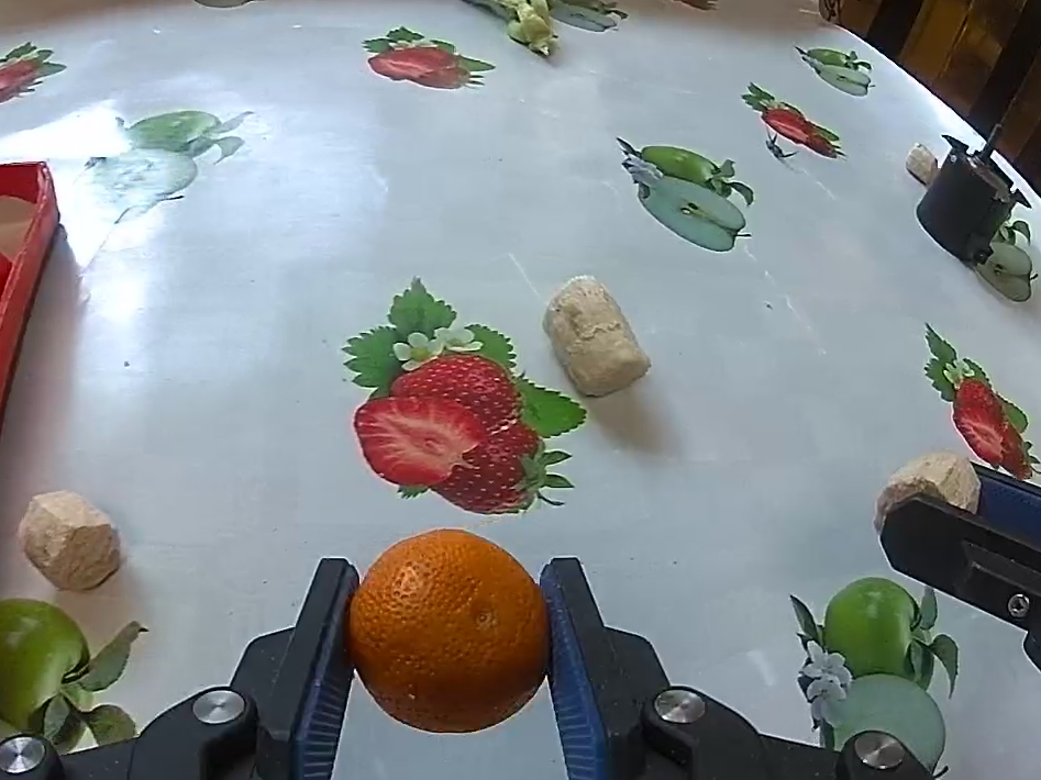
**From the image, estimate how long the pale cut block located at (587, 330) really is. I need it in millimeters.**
Roughly 39 mm.

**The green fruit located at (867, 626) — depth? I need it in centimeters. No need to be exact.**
Roughly 19 cm.

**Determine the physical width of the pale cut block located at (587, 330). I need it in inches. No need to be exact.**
Roughly 1 in.

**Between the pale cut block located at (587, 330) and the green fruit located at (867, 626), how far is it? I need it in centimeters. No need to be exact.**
Roughly 14 cm.

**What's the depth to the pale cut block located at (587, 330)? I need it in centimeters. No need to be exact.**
Roughly 21 cm.

